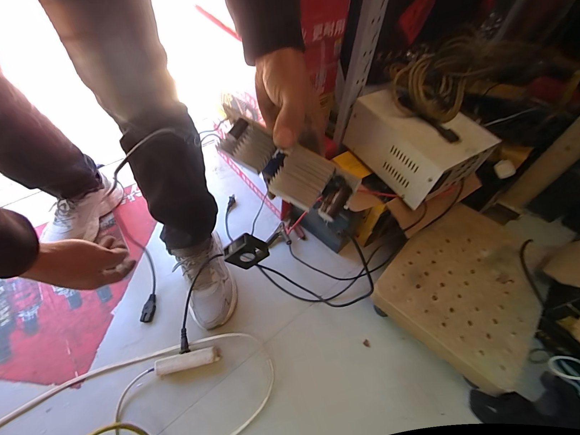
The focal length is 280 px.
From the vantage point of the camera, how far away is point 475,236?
714 mm

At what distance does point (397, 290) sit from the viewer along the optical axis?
618 millimetres

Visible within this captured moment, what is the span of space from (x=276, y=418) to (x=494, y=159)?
2.736 feet

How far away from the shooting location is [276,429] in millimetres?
556

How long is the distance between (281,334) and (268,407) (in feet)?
0.475

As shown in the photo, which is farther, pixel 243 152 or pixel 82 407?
pixel 82 407

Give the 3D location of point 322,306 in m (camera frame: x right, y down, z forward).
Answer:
(0.080, 0.218, 0.682)

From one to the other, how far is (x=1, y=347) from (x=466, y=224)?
1135 millimetres

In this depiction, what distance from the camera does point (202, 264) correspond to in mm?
625

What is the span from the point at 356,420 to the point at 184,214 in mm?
550

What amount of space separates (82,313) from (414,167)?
0.811 metres

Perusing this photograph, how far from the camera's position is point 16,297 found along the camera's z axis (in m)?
0.648

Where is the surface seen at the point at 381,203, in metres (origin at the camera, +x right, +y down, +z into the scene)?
(0.217, -0.033, 0.658)

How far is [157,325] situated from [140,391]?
127 mm

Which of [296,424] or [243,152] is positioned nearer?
[243,152]

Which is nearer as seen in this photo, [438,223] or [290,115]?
[290,115]

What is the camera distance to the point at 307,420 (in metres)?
0.573

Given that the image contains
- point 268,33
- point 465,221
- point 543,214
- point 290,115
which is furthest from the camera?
point 543,214

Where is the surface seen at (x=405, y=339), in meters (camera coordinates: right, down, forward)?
(0.270, 0.284, 0.647)

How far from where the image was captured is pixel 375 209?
0.679 m

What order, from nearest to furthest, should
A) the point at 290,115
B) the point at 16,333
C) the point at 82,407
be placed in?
1. the point at 290,115
2. the point at 82,407
3. the point at 16,333

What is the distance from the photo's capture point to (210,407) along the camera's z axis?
54.8 cm

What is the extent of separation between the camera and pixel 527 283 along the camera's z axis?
24.62 inches
